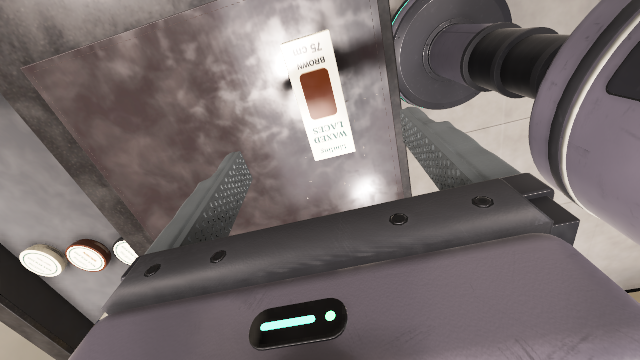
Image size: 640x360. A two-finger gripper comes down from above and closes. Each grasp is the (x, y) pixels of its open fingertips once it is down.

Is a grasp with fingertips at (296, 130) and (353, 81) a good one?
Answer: Yes

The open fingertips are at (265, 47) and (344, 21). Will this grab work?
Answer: No

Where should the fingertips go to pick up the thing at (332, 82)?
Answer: [[291, 105], [351, 89]]

